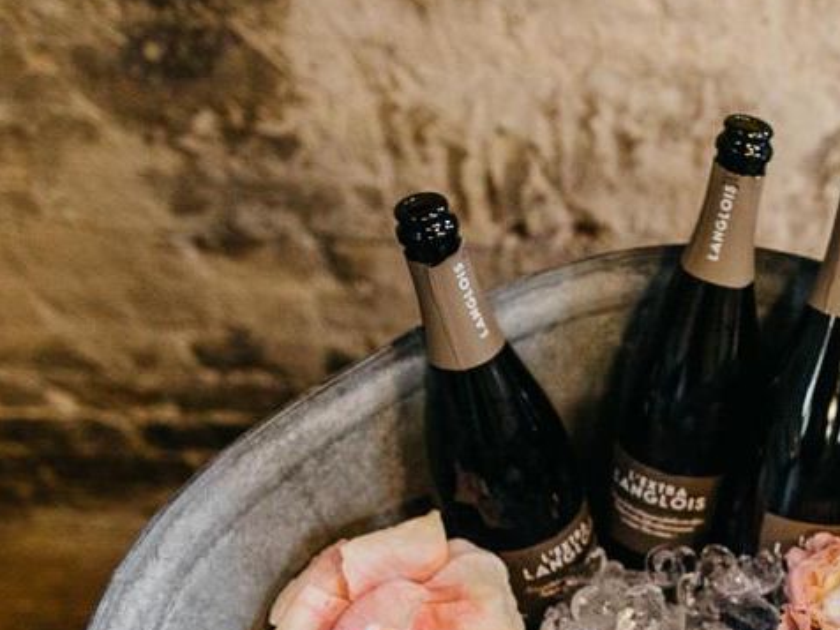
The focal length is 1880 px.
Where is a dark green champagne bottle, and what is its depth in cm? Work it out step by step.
Location: (694, 366)
Opposite edges: (641, 556), (754, 119)
Apparent size = √((754 − 641)² + (556 − 119)²) = 451 px
True size ≈ 25.2 cm
Distance = focal length × true size ÷ apparent size = 1880 × 25.2 ÷ 451 = 105.0 cm
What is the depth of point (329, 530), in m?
0.99
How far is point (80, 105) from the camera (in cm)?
117.2
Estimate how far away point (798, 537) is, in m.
1.04
